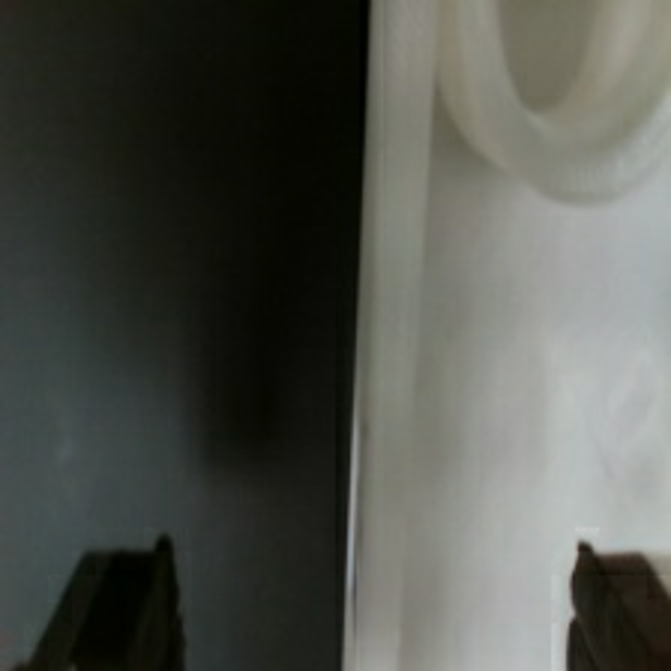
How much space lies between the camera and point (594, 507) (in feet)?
0.33

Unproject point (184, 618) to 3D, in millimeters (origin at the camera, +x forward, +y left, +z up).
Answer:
(108, 35, -37)

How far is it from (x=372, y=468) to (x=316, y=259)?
2.8 cm

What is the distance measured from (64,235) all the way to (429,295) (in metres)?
0.07

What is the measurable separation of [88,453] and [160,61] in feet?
0.16

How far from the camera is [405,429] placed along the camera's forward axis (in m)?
0.10

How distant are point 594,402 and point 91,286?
10.3 cm

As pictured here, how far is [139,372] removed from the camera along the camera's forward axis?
0.322 feet

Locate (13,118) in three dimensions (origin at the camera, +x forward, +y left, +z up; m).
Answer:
(0.090, 0.062, 0.023)

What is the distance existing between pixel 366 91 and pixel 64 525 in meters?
0.08

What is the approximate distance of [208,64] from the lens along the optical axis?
0.09 meters

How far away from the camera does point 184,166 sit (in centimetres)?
9.1

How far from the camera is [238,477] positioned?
102 millimetres

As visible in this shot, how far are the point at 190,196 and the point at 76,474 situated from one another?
4.4 centimetres

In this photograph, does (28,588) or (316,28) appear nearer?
(316,28)

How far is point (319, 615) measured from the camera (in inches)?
4.26

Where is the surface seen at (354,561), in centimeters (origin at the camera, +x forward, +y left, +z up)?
(10.5, -0.3, -2.9)

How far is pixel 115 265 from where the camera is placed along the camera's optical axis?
9.4 cm

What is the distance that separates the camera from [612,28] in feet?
0.28

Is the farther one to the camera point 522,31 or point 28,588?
point 28,588
